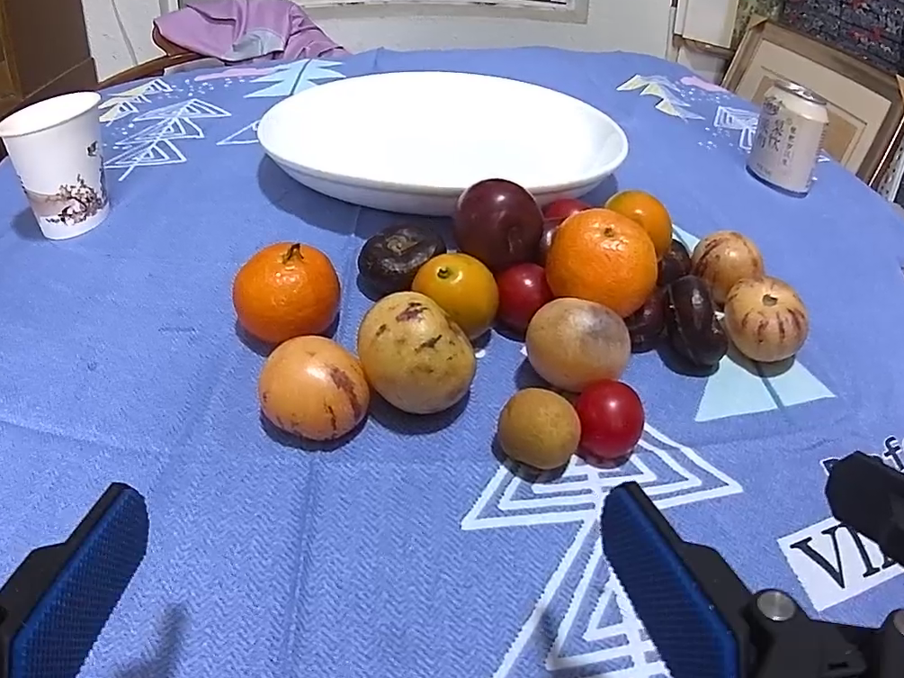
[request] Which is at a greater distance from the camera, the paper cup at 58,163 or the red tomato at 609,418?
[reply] The paper cup.
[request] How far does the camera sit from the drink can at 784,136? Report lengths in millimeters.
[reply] 346 mm.
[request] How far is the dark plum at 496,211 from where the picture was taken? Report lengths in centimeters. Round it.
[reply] 22 cm.
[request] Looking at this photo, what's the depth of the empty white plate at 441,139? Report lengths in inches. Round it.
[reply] 16 in.
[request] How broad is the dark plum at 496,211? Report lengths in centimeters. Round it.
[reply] 4 cm.
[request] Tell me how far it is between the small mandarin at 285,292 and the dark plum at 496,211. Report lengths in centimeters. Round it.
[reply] 9 cm.
